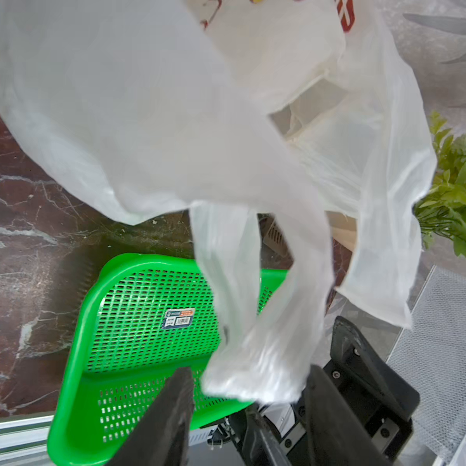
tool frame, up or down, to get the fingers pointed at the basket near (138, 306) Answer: down
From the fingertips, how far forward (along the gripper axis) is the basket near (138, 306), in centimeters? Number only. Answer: 24.2
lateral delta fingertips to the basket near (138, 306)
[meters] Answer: 0.164 left
